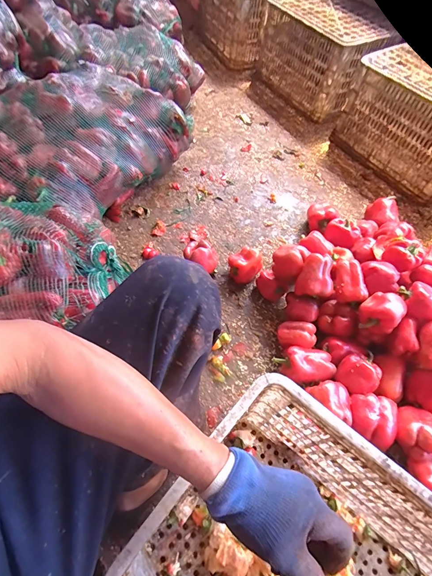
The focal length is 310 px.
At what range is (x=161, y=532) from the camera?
561 mm

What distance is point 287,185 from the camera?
118.5 centimetres

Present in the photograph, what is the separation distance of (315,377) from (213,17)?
2.237 meters

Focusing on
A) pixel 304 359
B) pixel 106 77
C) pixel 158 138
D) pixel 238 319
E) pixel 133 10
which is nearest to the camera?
pixel 304 359

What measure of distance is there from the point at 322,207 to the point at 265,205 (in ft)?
0.664

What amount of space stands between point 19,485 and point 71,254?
0.450m

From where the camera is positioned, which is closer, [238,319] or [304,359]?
[304,359]

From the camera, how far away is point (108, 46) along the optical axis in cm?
167.2

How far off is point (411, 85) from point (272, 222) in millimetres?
623

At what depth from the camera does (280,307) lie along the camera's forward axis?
0.864m

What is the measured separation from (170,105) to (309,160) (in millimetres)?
575

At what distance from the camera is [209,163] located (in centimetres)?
127.8

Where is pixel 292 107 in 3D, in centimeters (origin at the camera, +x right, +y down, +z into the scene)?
(36.9, -87.2, 156.0)

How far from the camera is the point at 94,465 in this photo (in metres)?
0.336

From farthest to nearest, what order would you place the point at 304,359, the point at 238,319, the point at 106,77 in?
the point at 106,77 > the point at 238,319 > the point at 304,359

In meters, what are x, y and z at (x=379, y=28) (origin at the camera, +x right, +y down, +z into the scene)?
(0.648, -1.029, 1.310)

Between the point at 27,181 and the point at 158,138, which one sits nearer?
the point at 27,181

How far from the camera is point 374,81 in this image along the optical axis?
3.768ft

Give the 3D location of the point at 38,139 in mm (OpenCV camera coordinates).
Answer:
(-649, -539, 1132)

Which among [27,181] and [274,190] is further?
[274,190]

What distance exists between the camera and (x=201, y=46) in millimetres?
2153

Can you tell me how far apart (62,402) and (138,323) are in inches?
4.38

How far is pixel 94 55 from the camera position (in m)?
1.599
